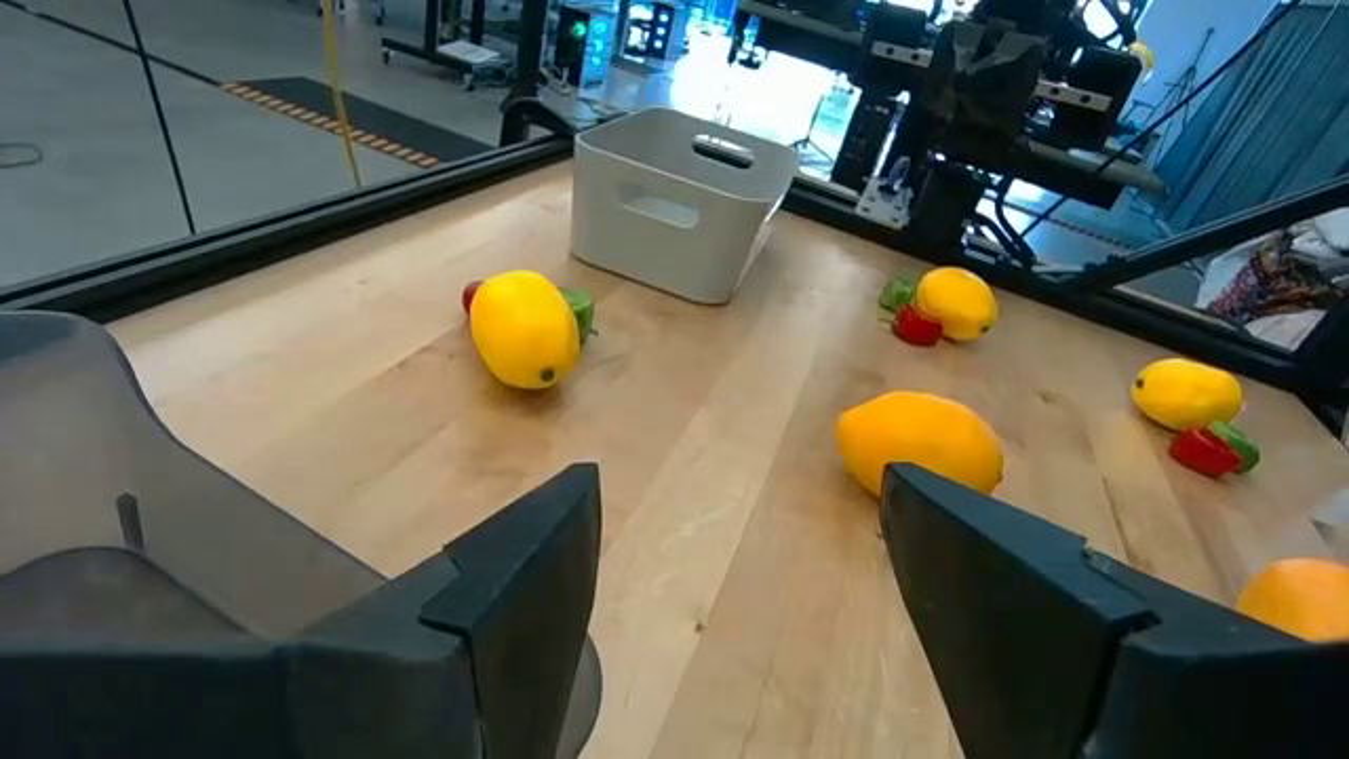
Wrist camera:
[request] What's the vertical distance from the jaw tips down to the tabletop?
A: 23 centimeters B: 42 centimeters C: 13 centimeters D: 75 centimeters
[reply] C: 13 centimeters
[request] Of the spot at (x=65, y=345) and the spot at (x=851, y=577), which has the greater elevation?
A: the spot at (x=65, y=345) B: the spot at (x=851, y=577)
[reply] A: the spot at (x=65, y=345)
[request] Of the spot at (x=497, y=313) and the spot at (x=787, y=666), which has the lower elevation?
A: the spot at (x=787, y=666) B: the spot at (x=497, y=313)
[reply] A: the spot at (x=787, y=666)
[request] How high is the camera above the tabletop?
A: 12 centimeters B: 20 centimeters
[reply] B: 20 centimeters
